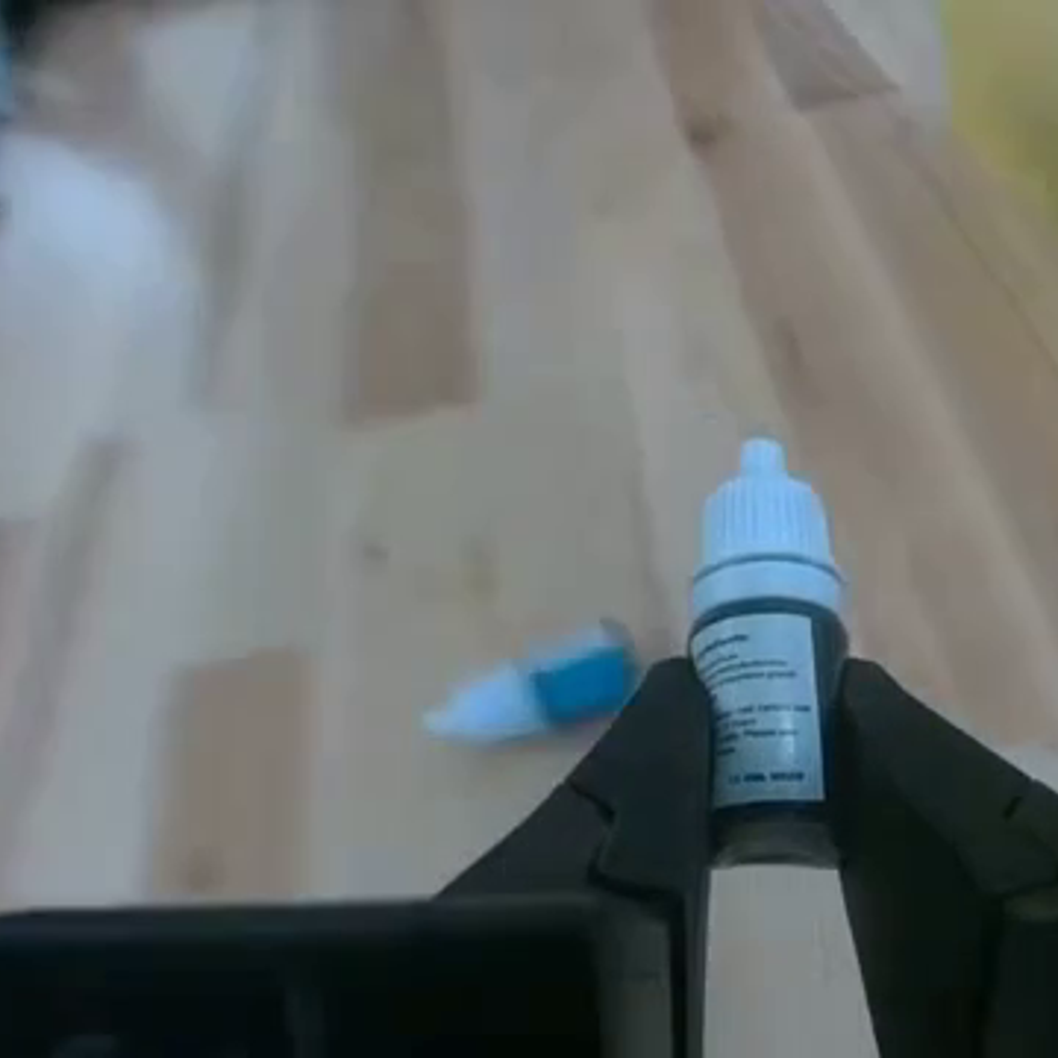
what depth is the white cap at pixel 765,515 at
A rough figure will do. Don't use digits.
Answer:
eleven centimetres
Verify: width of the bottle at pixel 765,589 > 3 centimetres? Reply YES or NO.
Answer:
NO
How far back from the lens is the bottle at pixel 765,589? A rough figure will do. Don't use digits.
Answer:
eleven centimetres
